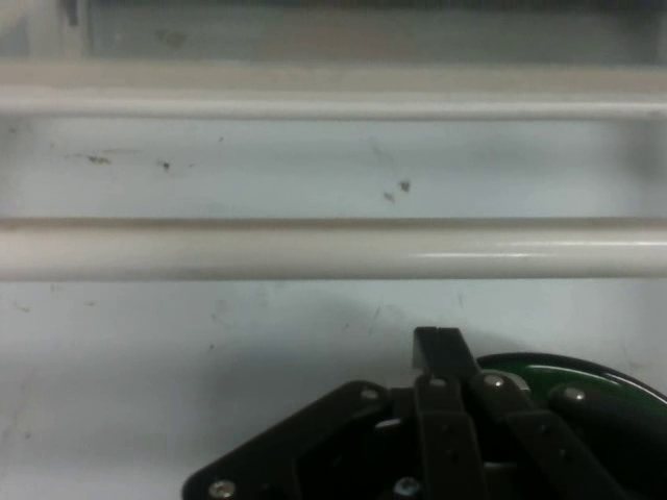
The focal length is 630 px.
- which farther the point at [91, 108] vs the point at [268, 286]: point at [268, 286]
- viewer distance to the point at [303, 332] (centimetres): 30.8
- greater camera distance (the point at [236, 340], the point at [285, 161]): point at [285, 161]
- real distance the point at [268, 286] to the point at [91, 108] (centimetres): 16.0
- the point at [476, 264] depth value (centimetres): 19.7
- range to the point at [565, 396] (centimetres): 13.4
